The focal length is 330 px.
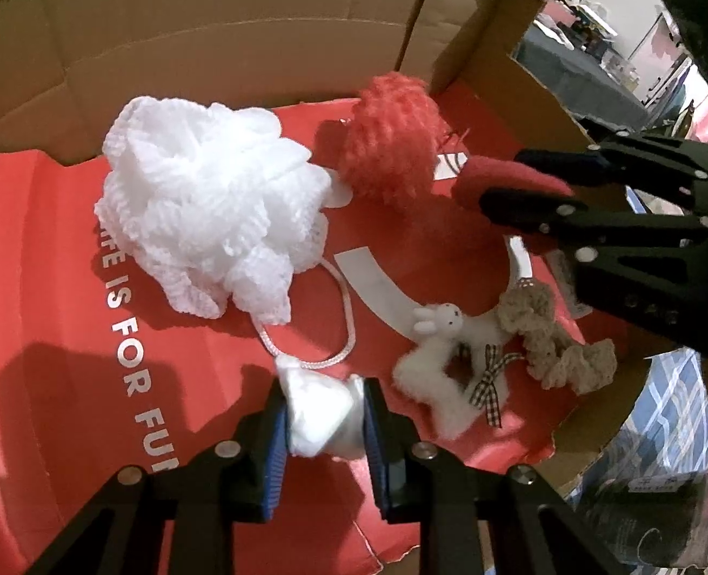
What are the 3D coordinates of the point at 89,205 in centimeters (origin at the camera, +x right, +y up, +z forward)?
(-14.6, 4.9, 13.8)

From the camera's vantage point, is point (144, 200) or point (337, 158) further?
point (337, 158)

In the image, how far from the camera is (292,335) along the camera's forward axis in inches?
5.45

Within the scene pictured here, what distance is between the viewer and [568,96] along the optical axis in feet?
2.183

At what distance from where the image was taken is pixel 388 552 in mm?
103

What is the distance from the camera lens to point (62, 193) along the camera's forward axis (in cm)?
13.1

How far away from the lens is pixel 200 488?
0.190ft

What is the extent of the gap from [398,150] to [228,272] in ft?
0.334

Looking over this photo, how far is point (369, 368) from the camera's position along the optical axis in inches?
5.56

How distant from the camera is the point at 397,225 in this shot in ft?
0.593

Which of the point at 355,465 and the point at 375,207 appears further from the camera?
the point at 375,207

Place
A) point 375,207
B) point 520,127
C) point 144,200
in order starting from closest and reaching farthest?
point 144,200
point 375,207
point 520,127

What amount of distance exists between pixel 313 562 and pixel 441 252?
16.6 centimetres

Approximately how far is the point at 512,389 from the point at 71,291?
23.1 cm

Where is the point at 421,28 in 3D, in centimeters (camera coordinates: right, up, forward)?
(5.0, 17.8, 17.4)

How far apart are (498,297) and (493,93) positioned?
0.163 metres

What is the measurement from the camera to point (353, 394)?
4.32 inches

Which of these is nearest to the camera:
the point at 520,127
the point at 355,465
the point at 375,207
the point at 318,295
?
the point at 355,465

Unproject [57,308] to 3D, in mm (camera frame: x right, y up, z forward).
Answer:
(-137, -8, 108)

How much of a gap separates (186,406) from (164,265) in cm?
6.2

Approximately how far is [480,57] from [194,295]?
265mm

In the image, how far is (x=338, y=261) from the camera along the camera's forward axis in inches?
6.25
